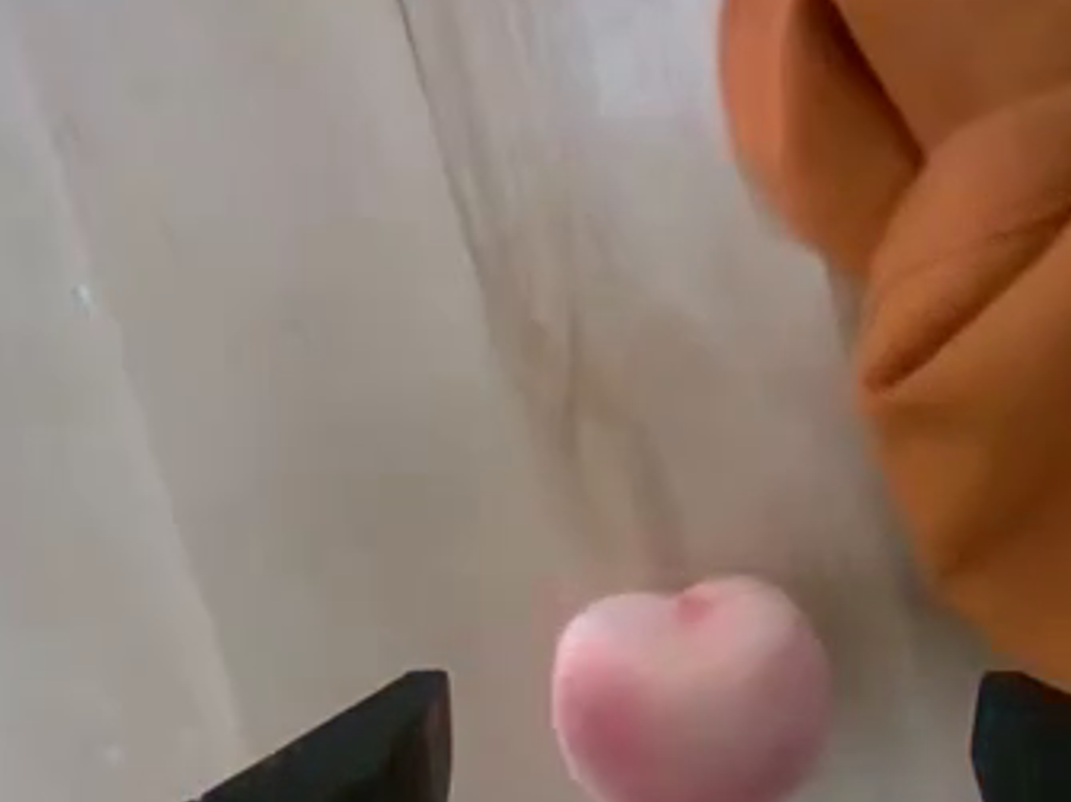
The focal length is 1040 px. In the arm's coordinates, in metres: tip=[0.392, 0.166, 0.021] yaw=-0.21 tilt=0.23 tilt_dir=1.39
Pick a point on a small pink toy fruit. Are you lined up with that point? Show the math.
Small pink toy fruit: at (692, 678)
Where the gripper would land: (729, 707)
Gap right in the image: about -0.005 m
Gap up in the image: about 0.003 m
Image right, in the arm's axes = (cos(yaw), sin(yaw)) = (cos(-0.21), sin(-0.21)) = (0.978, -0.208)
Image up, in the arm's axes = (-sin(yaw), cos(yaw)) = (0.208, 0.978)
Move = gap right * image right + gap up * image up = -0.005 * (0.978, -0.208) + 0.003 * (0.208, 0.978) = (-0.004, 0.004) m
Target = tip + move = (0.392, 0.166) + (-0.004, 0.004) = (0.388, 0.170) m
Distance to move = sqrt((-0.004)^2 + 0.004^2) = 0.006 m
Lined up (within 0.02 m)? 0.006 < 0.02, so yes
